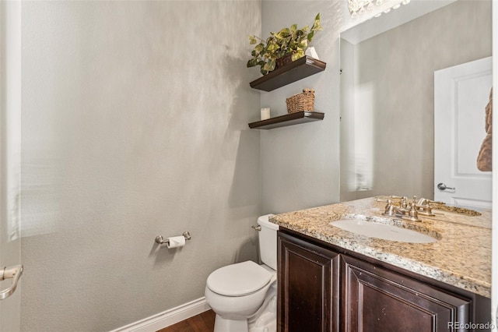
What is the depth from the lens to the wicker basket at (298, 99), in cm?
164.4
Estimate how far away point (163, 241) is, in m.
1.667
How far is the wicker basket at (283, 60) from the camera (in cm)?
169.3
